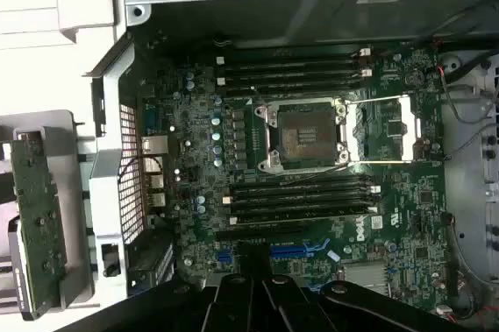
> How wide does the green motherboard at <255, 168> measure?
0.303 meters
> please estimate depth for the green motherboard at <255, 168>
0.353 meters
